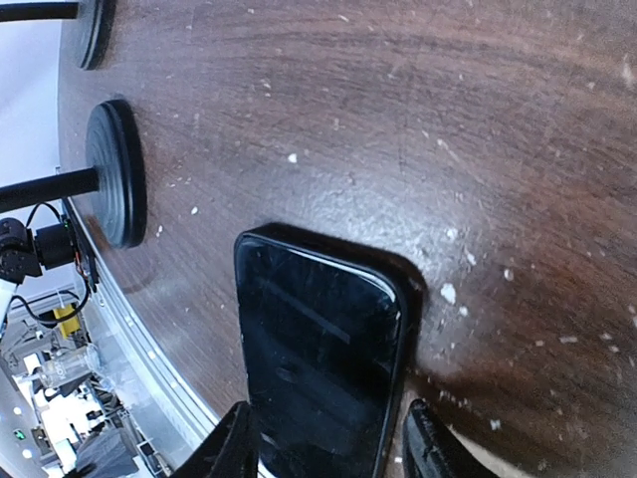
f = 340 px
Q1. Which object has the greater depth, the spot at pixel column 200, row 294 or the spot at pixel column 364, row 204? Answer in a sentence.
A1. The spot at pixel column 200, row 294 sits farther back.

Q2. how far away is the spot at pixel column 144, row 70 from the camera in this shot
Tell me briefly.
A2. Somewhere near 6.4 inches.

Q3. Judging by depth only, is the spot at pixel column 145, row 91 nearer to the viewer than the spot at pixel column 382, row 39?
A3. No

Q4. In this image, which is closer: the spot at pixel column 97, row 236 or the spot at pixel column 120, row 142? Reply in plain English.
A4. The spot at pixel column 120, row 142, by the look of it.

Q5. Between the spot at pixel column 120, row 142 and the spot at pixel column 364, row 204, how far is it? Tell me briefly.
A5. approx 6.6 inches

